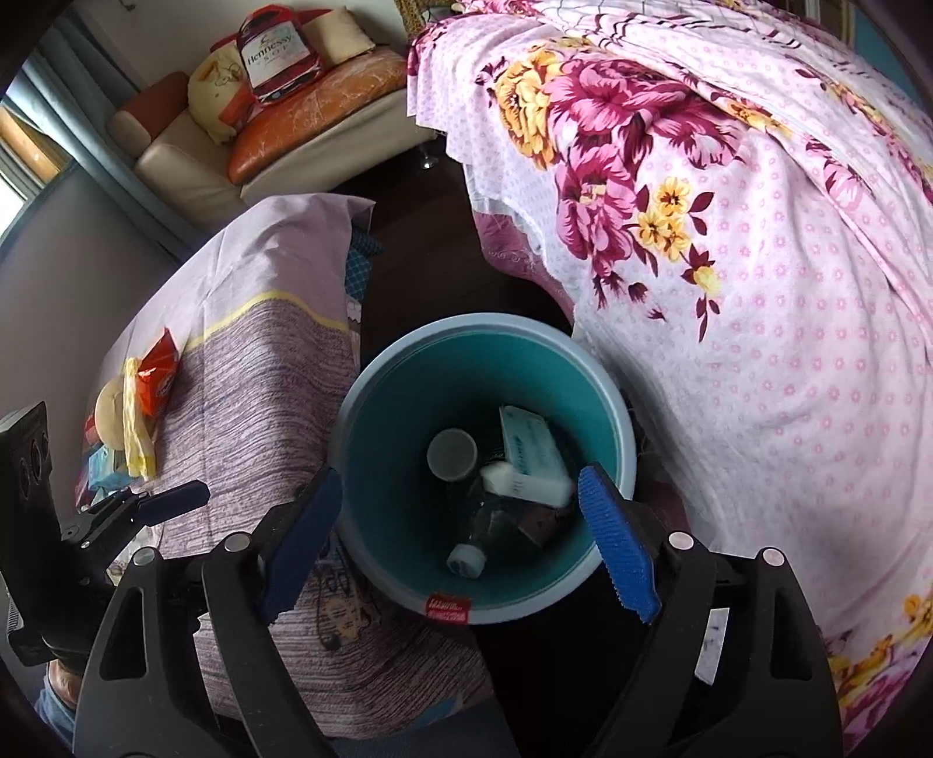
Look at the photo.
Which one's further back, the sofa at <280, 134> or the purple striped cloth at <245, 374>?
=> the sofa
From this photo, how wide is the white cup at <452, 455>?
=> approx. 60 millimeters
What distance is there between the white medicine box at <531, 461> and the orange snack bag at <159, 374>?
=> approx. 370 millimeters
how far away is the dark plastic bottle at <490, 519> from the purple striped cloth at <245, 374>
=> approx. 258 millimeters
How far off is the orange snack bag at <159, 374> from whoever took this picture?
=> approx. 259 millimeters
